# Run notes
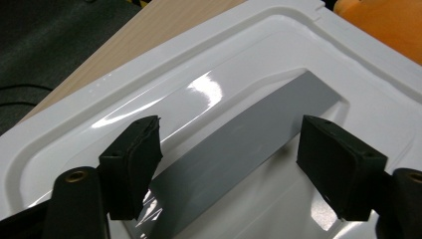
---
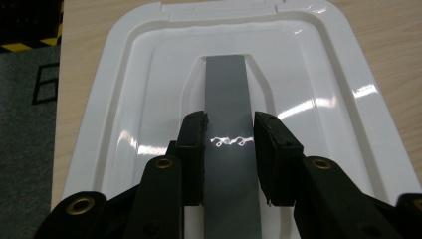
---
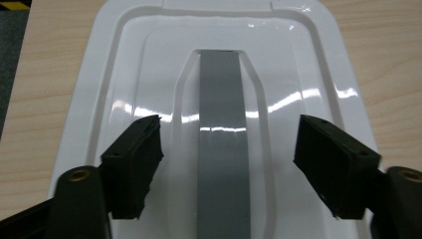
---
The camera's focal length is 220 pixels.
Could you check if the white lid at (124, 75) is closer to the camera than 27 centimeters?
yes
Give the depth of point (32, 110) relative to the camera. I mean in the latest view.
The scene depth at point (32, 110) is 13.1 centimeters.
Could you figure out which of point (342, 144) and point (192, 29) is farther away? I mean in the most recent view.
Comparing how far point (342, 144) and point (192, 29) are from the camera, the farther is point (192, 29).
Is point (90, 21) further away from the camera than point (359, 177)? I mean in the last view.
yes
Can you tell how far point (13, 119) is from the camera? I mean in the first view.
Along the camera's viewing axis, point (13, 119) is 99.4 centimeters out.
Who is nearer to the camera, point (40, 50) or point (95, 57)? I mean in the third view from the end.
From the camera's viewpoint, the closer of point (40, 50) and point (95, 57) is point (95, 57).
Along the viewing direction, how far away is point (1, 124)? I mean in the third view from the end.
Seen from the camera, point (1, 124) lies at a depth of 98.4 centimeters.
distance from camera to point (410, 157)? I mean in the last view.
The scene depth at point (410, 157) is 13.0 centimeters.
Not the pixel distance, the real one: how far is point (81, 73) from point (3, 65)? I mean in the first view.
The distance from point (81, 73) to point (3, 65) is 128.7 centimeters.
